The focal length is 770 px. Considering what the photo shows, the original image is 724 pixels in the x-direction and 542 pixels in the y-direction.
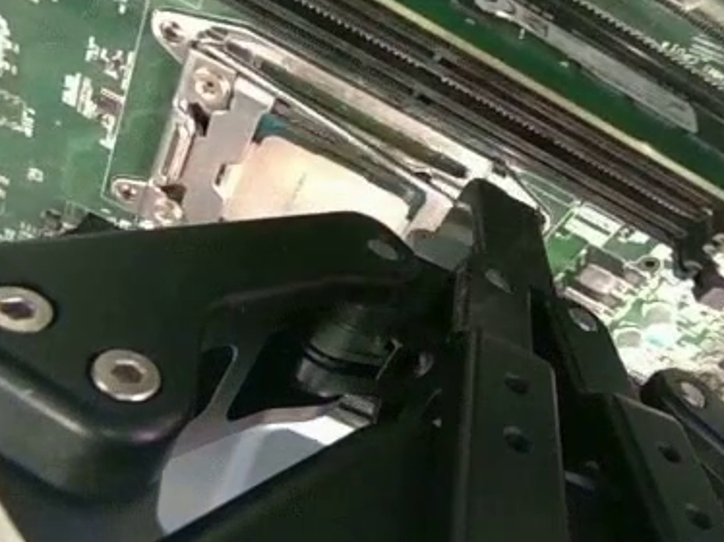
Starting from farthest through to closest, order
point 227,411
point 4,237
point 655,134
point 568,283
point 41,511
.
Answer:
1. point 4,237
2. point 568,283
3. point 655,134
4. point 227,411
5. point 41,511

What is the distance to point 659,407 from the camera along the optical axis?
0.113m

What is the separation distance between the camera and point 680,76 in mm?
147

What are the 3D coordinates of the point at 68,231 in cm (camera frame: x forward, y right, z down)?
(23.3, -8.5, -1.2)

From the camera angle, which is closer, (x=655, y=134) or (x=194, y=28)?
(x=655, y=134)

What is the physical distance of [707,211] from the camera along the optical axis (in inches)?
6.60

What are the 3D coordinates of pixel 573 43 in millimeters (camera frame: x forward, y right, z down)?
(138, 39, -42)

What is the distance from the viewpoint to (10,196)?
0.759 feet

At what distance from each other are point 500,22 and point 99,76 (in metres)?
0.106

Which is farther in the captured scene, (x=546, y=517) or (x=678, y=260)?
(x=678, y=260)

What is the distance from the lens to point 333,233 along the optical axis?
0.115 metres

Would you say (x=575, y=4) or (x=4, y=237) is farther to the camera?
(x=4, y=237)

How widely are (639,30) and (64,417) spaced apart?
0.418ft

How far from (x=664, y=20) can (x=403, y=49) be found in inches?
2.09

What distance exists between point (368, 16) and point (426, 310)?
7.0cm

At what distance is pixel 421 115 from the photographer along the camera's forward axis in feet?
0.565

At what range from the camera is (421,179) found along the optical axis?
18.2 cm

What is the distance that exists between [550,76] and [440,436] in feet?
0.233

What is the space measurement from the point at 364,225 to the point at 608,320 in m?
0.110

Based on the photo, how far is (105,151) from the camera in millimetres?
209

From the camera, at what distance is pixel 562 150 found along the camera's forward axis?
0.171 m

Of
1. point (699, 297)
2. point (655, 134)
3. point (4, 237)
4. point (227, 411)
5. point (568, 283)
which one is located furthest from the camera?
point (4, 237)

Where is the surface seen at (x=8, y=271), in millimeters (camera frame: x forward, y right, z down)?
(80, -35, 0)
